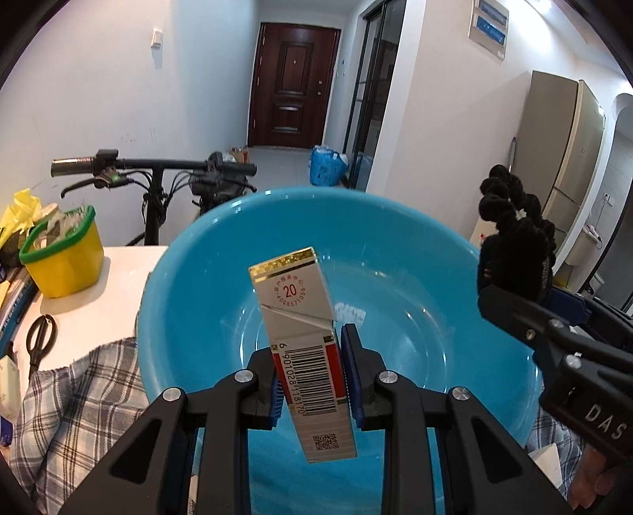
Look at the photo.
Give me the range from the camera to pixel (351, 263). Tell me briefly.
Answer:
Looks like 0.314m.
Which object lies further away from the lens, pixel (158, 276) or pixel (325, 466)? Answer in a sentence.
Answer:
It would be pixel (158, 276).
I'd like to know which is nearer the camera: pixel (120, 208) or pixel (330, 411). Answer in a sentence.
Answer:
It's pixel (330, 411).
